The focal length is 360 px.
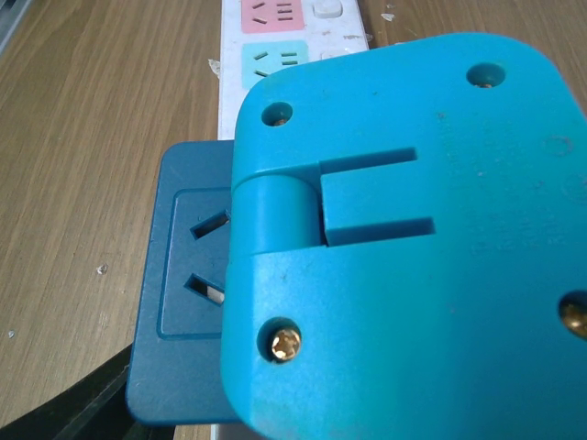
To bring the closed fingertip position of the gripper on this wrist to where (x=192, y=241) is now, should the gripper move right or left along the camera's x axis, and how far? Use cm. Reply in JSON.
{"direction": "left", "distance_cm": 2.1}

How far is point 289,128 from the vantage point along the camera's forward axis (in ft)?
0.202

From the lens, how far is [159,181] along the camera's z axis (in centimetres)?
7.8

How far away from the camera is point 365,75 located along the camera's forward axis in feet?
0.207

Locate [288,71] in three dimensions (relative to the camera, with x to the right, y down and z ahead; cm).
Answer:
(-0.1, -2.8, 6.8)

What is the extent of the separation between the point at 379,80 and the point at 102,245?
15.6 cm

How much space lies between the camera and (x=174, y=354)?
6.1 cm

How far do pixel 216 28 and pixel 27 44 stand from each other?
0.416 ft

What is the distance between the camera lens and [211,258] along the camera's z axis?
0.224 feet

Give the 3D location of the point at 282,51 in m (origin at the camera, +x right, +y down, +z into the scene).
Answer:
(-0.006, -0.085, 0.178)

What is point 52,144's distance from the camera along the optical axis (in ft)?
0.651

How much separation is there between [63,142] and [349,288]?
0.692ft

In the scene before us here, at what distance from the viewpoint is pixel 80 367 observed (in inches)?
5.73

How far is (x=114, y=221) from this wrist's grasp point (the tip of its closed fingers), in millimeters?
125

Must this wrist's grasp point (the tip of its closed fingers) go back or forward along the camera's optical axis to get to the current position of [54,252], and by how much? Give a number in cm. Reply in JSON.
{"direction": "forward", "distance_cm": 7.3}

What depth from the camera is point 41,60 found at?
0.753 feet

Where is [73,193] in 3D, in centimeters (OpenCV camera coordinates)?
(-11.4, -1.4, 18.3)

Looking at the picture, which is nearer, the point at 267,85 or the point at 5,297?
the point at 267,85

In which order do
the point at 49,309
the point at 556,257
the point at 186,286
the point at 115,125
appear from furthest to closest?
1. the point at 115,125
2. the point at 49,309
3. the point at 186,286
4. the point at 556,257

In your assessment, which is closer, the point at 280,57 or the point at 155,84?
the point at 280,57

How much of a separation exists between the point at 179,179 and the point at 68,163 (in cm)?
15.2

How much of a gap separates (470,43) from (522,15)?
0.246 m

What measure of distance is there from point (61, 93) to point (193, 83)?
81 millimetres

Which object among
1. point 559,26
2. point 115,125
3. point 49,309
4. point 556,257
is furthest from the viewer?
point 559,26

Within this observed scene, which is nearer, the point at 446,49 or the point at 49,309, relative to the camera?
the point at 446,49

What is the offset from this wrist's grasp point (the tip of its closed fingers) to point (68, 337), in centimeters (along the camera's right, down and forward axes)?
(-9.7, 1.7, 5.5)

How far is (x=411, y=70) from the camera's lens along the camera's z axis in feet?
0.202
